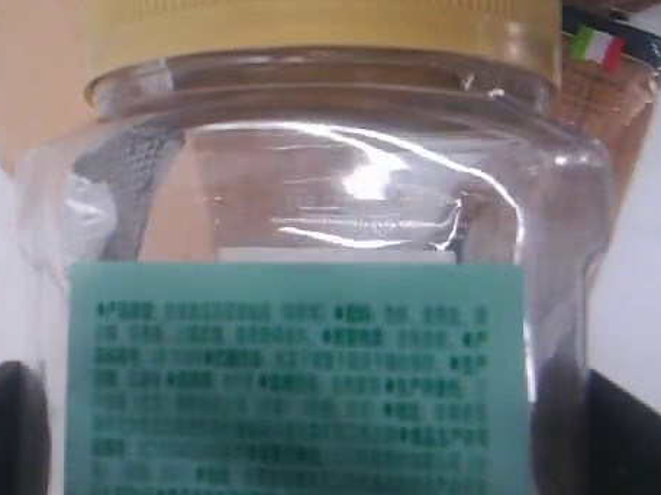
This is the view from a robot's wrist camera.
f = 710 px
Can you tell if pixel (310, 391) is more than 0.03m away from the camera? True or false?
true
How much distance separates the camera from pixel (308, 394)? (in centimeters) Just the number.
6.3
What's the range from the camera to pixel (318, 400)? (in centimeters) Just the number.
6.3
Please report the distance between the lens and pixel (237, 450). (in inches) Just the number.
2.5
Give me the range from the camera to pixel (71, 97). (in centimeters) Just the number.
24.6
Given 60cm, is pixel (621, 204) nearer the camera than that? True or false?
true
